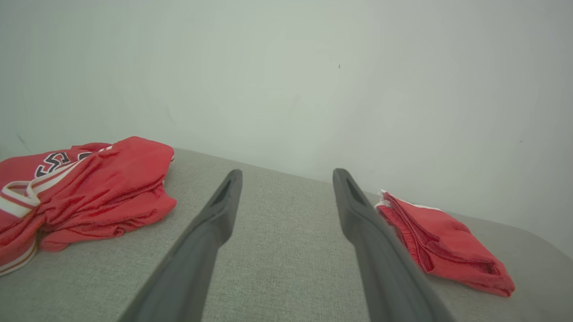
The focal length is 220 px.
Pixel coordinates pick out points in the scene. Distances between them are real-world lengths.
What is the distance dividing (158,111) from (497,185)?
39.63 inches

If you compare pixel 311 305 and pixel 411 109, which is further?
pixel 411 109

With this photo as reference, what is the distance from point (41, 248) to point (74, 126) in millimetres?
578

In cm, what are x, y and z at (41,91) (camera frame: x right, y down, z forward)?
(-67.2, -19.2, 57.6)

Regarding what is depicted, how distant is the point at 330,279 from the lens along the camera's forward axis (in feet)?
0.795

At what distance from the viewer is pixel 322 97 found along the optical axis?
1.896ft

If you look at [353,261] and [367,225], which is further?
[353,261]

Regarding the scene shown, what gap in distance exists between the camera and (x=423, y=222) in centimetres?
31.0

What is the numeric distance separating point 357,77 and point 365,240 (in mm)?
562

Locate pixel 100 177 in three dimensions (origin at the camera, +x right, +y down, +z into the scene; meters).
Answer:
(-0.219, 0.019, 0.255)

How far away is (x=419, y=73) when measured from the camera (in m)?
0.555

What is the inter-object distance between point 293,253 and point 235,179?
197 mm

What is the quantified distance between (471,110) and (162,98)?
2.677 feet

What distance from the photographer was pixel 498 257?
361 mm

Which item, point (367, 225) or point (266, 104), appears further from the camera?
point (266, 104)

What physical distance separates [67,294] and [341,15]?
25.50 inches

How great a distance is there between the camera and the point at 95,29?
528mm

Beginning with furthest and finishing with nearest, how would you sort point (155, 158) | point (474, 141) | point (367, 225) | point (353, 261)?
point (474, 141)
point (155, 158)
point (353, 261)
point (367, 225)

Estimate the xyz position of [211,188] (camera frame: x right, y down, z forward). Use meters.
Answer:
(-0.118, 0.044, 0.350)

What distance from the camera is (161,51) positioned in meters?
0.545

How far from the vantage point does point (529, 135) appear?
0.600 m

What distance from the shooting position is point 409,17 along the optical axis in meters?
0.516

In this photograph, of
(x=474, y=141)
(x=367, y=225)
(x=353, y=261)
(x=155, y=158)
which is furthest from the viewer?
(x=474, y=141)
